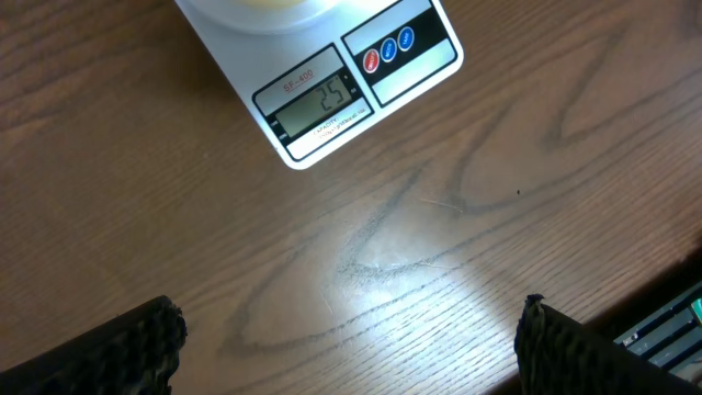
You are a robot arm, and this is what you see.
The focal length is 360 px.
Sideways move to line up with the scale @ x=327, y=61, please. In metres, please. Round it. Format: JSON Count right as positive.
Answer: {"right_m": -0.02}
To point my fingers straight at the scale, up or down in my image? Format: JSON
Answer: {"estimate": "up"}
